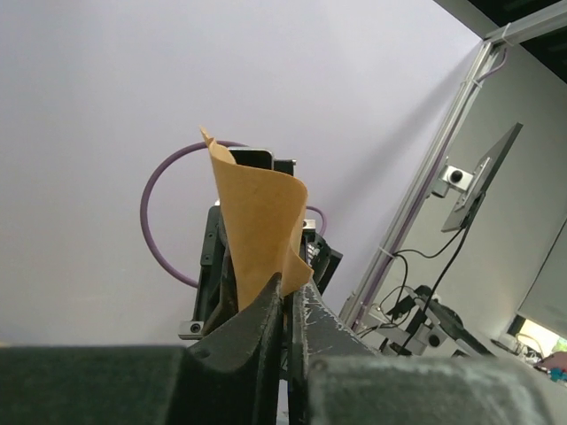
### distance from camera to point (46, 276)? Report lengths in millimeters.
703 mm.

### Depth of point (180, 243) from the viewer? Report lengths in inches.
29.0 in from the camera.

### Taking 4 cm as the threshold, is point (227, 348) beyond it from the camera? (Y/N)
Y

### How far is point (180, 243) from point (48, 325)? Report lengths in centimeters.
Close to 27.5 cm.

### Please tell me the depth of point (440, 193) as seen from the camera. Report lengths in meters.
0.784 m from the camera.

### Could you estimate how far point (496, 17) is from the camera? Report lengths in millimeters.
It's about 2393 mm away.

